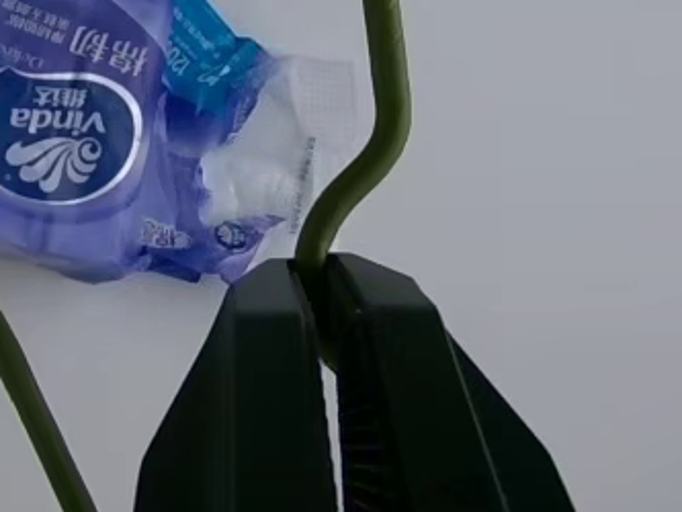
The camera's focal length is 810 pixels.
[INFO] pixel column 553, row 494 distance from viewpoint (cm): 7
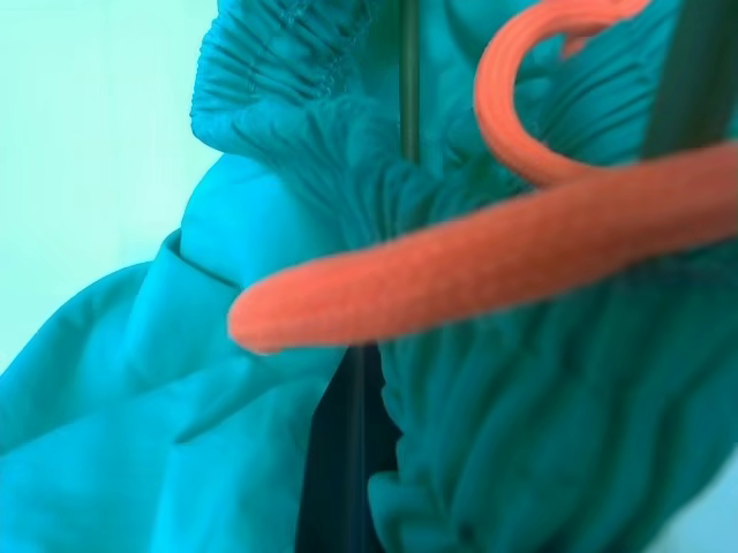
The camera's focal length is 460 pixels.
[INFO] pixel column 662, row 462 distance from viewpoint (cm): 7
